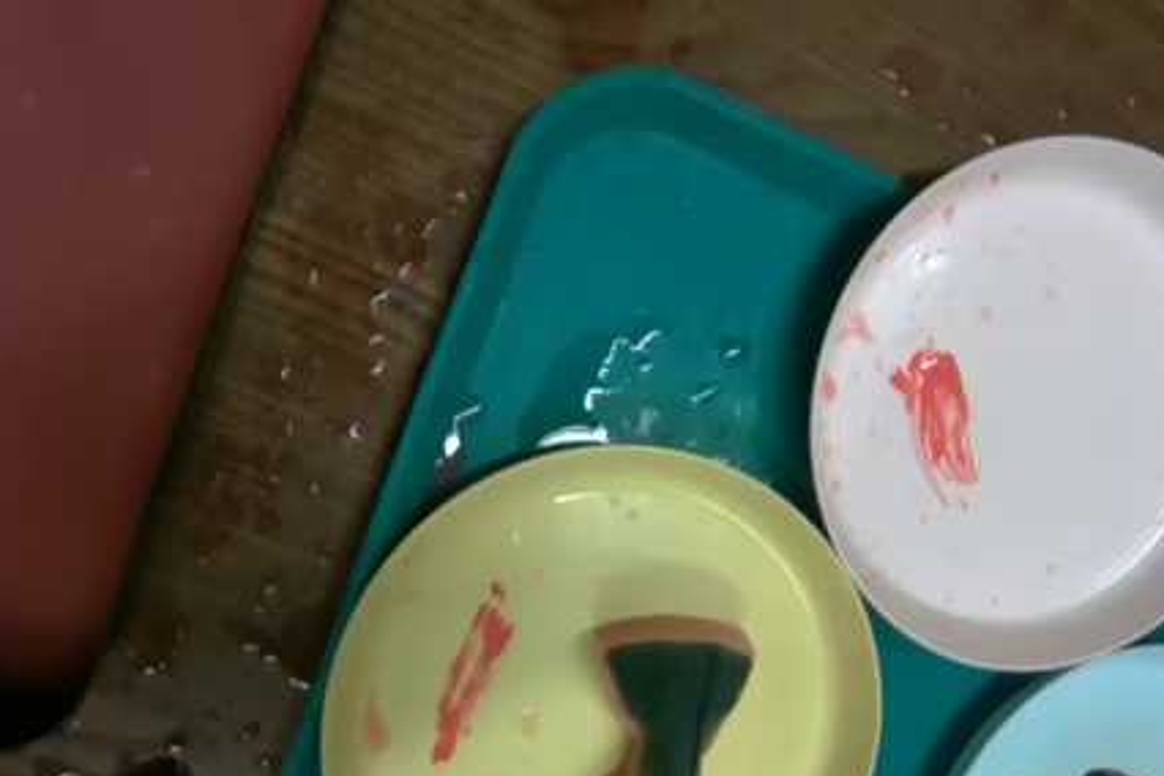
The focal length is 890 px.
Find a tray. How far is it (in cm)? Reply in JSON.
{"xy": [681, 222], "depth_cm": 30.1}
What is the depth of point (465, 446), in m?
0.291
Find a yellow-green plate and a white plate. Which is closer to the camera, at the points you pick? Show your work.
Yellow-green plate: at (610, 534), depth ≈ 30.3 cm
White plate: at (1034, 501), depth ≈ 33.5 cm
Depths: 30.3 < 33.5
Closer to the camera: yellow-green plate
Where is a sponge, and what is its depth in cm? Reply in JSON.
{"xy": [676, 659], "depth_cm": 28.5}
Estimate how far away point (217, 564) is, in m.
0.279
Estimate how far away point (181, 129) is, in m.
0.261
